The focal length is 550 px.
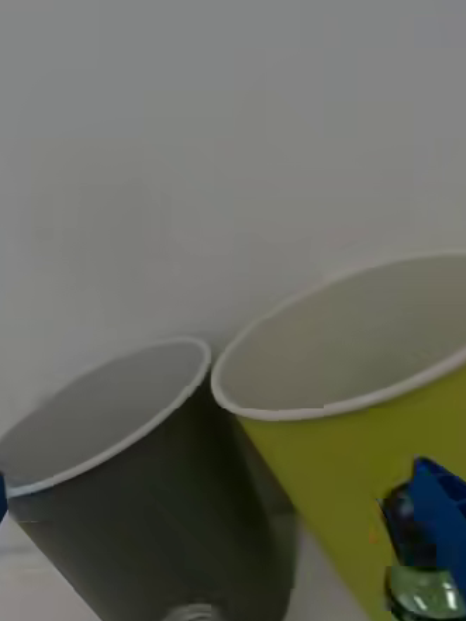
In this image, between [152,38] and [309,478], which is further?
[152,38]

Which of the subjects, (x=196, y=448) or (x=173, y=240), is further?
(x=173, y=240)

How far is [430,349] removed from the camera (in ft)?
1.39

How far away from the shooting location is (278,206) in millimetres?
436

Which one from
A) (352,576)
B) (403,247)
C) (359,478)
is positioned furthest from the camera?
(403,247)

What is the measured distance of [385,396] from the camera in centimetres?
27.1

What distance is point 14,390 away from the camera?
58.7cm

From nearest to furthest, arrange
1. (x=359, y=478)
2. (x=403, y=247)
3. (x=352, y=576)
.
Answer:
(x=359, y=478), (x=352, y=576), (x=403, y=247)

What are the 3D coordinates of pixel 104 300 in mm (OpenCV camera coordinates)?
(-120, -9, 511)

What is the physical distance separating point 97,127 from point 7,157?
0.303 ft

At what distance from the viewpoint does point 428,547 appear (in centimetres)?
21.9

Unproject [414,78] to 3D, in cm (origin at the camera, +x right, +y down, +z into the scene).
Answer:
(12.2, -15.6, 37.7)

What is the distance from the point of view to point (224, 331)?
0.50 m

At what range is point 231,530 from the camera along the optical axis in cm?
41.1

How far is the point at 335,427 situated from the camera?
284 millimetres

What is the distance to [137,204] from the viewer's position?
1.517 ft

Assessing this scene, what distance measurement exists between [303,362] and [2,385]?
339 mm

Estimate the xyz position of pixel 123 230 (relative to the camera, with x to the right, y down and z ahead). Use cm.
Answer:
(-9.5, -6.9, 47.5)

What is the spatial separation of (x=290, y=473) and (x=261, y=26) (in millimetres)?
300

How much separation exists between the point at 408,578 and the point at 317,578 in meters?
0.28

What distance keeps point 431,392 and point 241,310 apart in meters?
0.24

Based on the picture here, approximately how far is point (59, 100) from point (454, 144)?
301 mm
